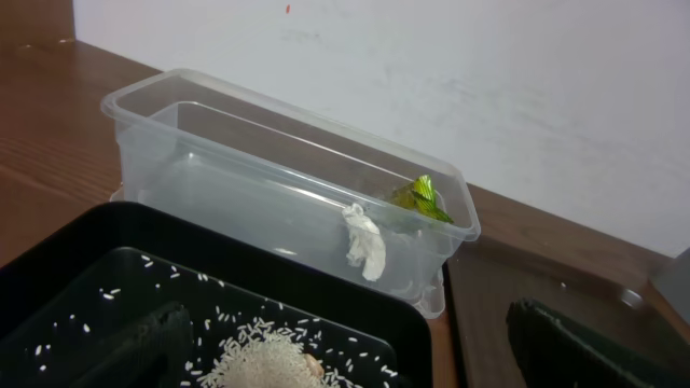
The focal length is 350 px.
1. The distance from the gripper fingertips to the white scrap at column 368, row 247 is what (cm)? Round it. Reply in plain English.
Close to 20 cm.
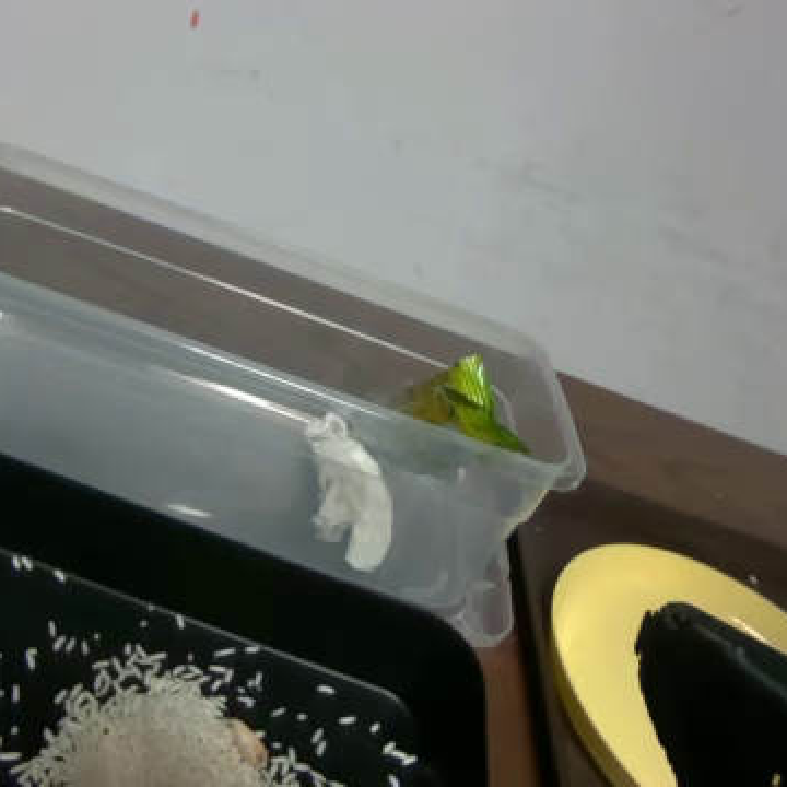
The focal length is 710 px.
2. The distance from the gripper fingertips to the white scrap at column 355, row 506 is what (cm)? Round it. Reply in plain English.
Close to 20 cm.
